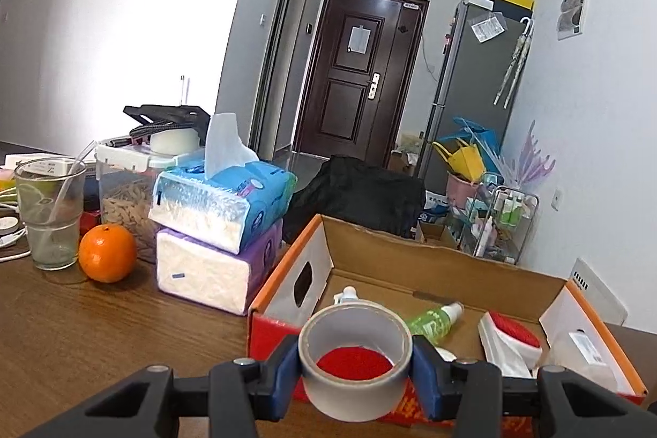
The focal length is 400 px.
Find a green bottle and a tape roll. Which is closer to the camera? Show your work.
Green bottle: pixel (432, 324), depth: about 36.9 cm
Tape roll: pixel (366, 324), depth: about 15.7 cm
Comparison: 15.7 < 36.9
Closer: tape roll
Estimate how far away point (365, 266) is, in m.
0.48
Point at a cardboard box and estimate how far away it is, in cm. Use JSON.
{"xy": [408, 276], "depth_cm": 47.7}
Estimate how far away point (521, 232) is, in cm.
189.7
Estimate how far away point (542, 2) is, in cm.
223.9
